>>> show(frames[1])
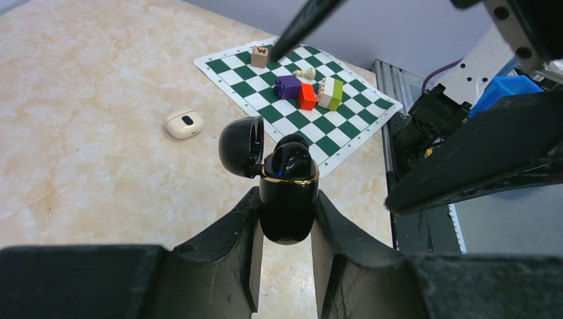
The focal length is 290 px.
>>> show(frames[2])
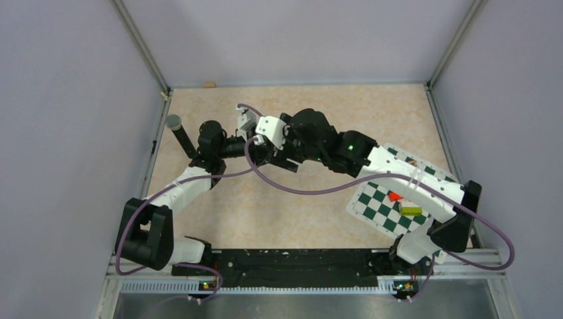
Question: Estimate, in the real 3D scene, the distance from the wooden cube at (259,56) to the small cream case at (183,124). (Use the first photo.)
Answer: Approximately 10 in.

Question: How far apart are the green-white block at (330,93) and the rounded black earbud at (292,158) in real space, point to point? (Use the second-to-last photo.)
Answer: Approximately 19 in.

